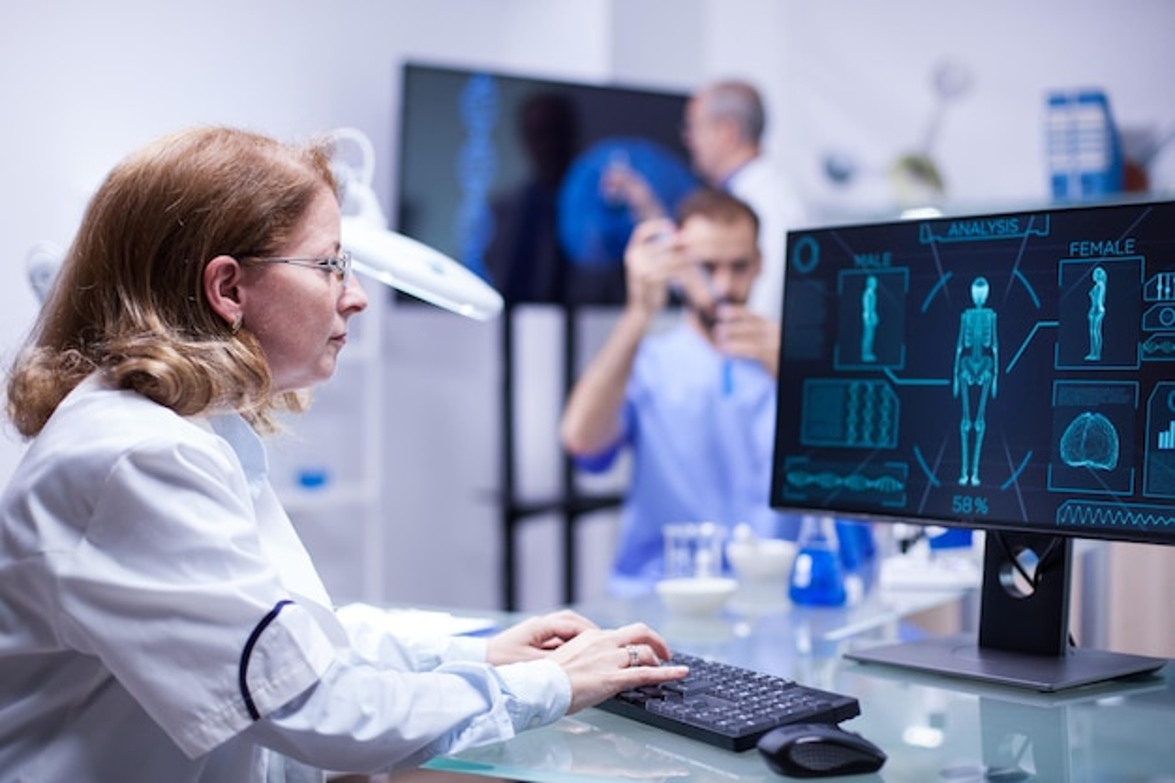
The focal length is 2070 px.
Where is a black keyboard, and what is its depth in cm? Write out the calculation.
Pixel: (729, 705)
Endpoints: (599, 705), (860, 706)
Size in pixels = √((860 − 599)² + (706 − 705)²) = 261 px
True size ≈ 21.9 cm
Distance from the camera = focal length × true size ÷ size in pixels = 2070 × 21.9 ÷ 261 = 173.7 cm
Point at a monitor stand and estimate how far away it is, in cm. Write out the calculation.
Pixel: (1018, 626)
Endpoints: (849, 652), (1164, 660)
Size in pixels = √((1164 − 849)² + (660 − 652)²) = 315 px
True size ≈ 29.1 cm
Distance from the camera = focal length × true size ÷ size in pixels = 2070 × 29.1 ÷ 315 = 191.2 cm
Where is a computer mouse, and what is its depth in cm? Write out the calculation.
Pixel: (819, 752)
Endpoints: (759, 746), (886, 757)
Size in pixels = √((886 − 759)² + (757 − 746)²) = 127 px
True size ≈ 10.0 cm
Distance from the camera = focal length × true size ÷ size in pixels = 2070 × 10.0 ÷ 127 = 163.0 cm
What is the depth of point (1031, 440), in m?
1.865
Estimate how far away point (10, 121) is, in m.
2.739
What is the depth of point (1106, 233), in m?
1.839
